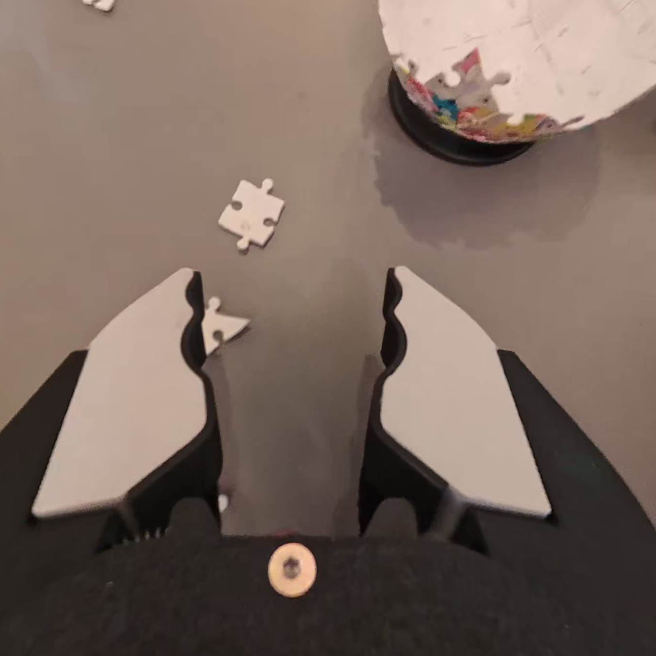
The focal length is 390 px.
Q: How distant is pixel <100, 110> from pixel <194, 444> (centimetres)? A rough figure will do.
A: It's about 22 cm.
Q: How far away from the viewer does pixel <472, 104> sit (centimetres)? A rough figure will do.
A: Around 15 cm.
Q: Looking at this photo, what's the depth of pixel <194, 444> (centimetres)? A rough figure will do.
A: Its depth is about 7 cm.
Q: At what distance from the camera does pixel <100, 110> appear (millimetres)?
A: Somewhere near 199 mm.
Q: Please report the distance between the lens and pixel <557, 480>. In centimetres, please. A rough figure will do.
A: Approximately 7 cm.
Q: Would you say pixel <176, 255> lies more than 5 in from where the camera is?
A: Yep.
